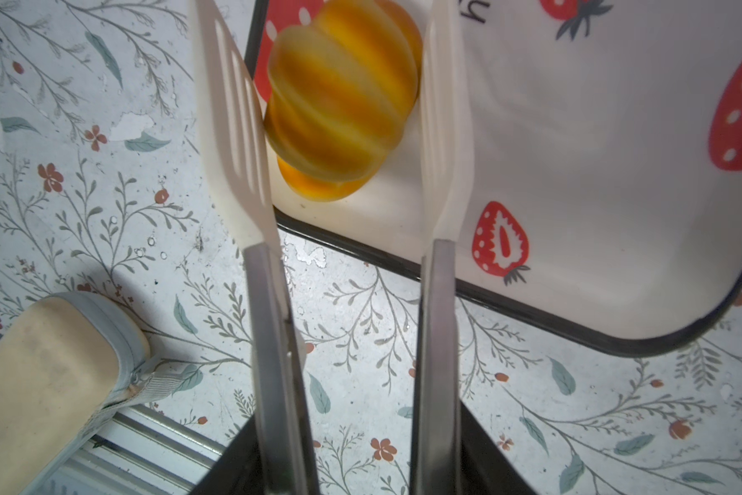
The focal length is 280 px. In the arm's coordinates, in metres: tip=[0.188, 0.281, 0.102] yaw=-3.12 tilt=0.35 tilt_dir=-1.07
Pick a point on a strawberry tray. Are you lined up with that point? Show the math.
Strawberry tray: pixel (573, 174)
Spot straight below the gripper: (382, 308)
Error right in the picture ≈ 0.100 m
Error up in the picture ≈ 0.076 m
Picture right, in the arm's axes = (cos(yaw), sin(yaw)) = (cos(-3.12), sin(-3.12)) = (-1.000, -0.022)
Picture up, in the arm's axes = (-sin(yaw), cos(yaw)) = (0.022, -1.000)
Move = error right × picture right + error up × picture up = 0.100 × (-1.000, -0.022) + 0.076 × (0.022, -1.000) = (-0.098, -0.078) m
New position = tip + move = (0.188, 0.281) + (-0.098, -0.078) = (0.090, 0.203) m
Length of the move = √((-0.098)² + (-0.078)²) = 0.125 m
Lined up (within 0.02 m)? 0.125 ≥ 0.02, so no
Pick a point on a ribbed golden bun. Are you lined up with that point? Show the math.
Ribbed golden bun: pixel (338, 99)
Spot straight below the gripper: (382, 308)
Error right in the picture ≈ -0.013 m
Error up in the picture ≈ 0.099 m
Picture right, in the arm's axes = (cos(yaw), sin(yaw)) = (cos(-3.12), sin(-3.12)) = (-1.000, -0.022)
Picture up, in the arm's axes = (-sin(yaw), cos(yaw)) = (0.022, -1.000)
Move = error right × picture right + error up × picture up = -0.013 × (-1.000, -0.022) + 0.099 × (0.022, -1.000) = (0.015, -0.099) m
New position = tip + move = (0.188, 0.281) + (0.015, -0.099) = (0.203, 0.182) m
Length of the move = √(0.015² + (-0.099)²) = 0.100 m
Lined up (within 0.02 m)? 0.100 ≥ 0.02, so no
